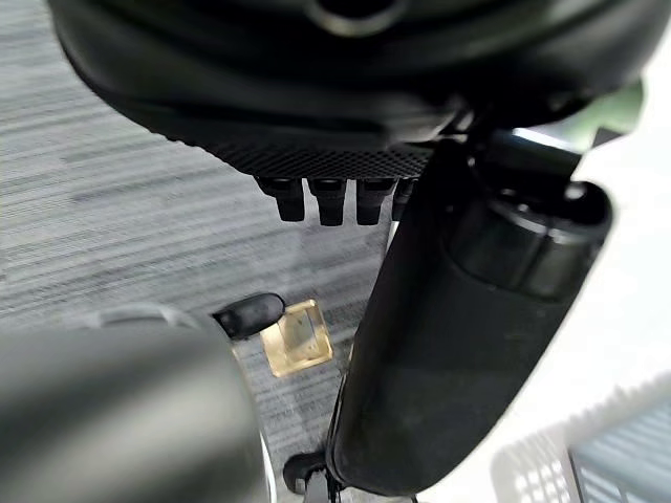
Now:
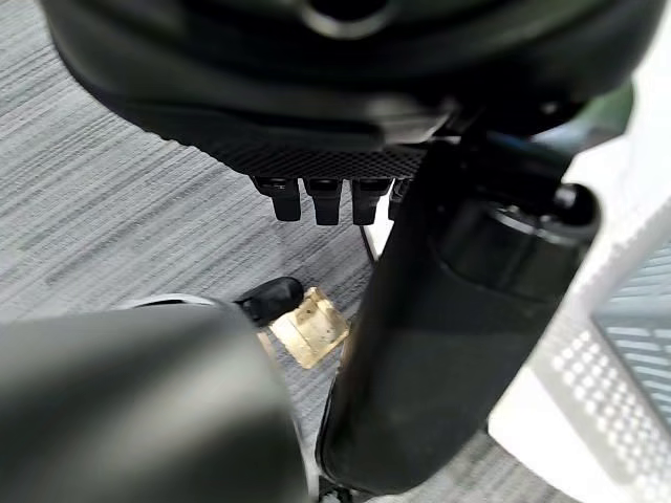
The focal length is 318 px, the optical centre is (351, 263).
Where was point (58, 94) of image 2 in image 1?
hidden
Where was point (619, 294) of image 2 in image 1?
[603, 441]
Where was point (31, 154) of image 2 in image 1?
hidden
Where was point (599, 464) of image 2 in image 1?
out of view
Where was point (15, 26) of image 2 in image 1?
out of view
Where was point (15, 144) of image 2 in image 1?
hidden
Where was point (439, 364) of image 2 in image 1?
on the gripper
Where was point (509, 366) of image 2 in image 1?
on the gripper
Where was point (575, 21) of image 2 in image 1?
on the gripper
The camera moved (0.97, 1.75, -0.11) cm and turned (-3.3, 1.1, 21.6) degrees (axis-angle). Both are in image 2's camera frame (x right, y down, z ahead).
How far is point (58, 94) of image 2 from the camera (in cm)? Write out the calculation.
Match in image 1: hidden, so can't triangulate
Depth ≈ 57.1 cm
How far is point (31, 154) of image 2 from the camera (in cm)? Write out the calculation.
Match in image 1: hidden, so can't triangulate
Depth ≈ 55.4 cm
